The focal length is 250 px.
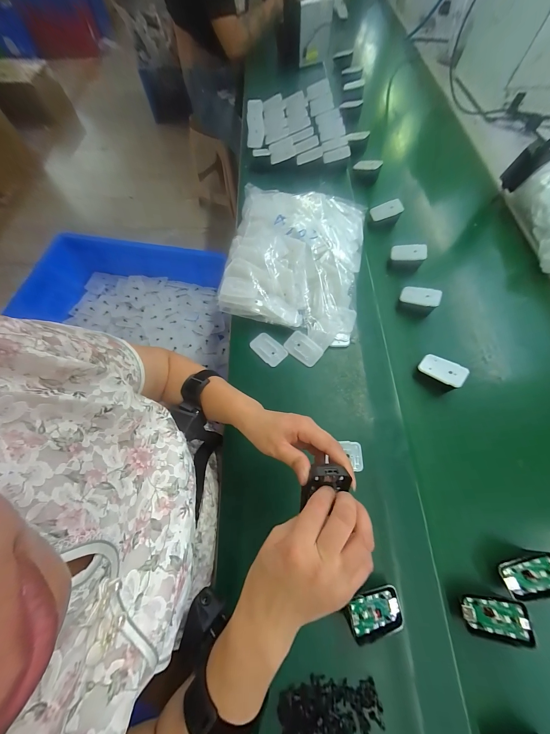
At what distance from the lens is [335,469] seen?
244 mm

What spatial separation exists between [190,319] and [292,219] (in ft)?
1.356

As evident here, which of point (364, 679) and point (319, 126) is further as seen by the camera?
point (319, 126)

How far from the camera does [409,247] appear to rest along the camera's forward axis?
1.720ft

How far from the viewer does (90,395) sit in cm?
20.1

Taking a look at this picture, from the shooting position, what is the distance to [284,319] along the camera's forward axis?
1.527ft

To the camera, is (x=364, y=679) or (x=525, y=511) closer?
(x=364, y=679)

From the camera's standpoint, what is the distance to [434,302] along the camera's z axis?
0.472 m

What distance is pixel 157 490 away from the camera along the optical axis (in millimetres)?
245

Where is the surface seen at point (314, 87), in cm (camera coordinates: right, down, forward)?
(10.8, -77.0, 69.6)

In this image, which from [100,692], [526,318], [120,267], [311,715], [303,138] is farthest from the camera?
[120,267]

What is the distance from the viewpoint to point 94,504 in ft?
0.606

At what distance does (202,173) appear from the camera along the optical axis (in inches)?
53.78

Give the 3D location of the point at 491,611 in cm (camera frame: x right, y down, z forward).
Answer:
(26.5, 29.9, 30.8)

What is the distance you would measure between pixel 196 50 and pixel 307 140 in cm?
67.3

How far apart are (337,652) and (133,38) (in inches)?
89.09

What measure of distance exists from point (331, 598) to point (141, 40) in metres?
2.151

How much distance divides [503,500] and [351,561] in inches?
24.48

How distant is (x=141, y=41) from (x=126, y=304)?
4.915 feet

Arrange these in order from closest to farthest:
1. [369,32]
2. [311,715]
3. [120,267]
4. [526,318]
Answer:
1. [311,715]
2. [526,318]
3. [120,267]
4. [369,32]

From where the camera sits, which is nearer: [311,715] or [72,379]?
[72,379]

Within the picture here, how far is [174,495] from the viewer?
0.815ft

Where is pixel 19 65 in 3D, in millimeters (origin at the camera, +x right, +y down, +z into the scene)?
(-1256, -1483, 1240)
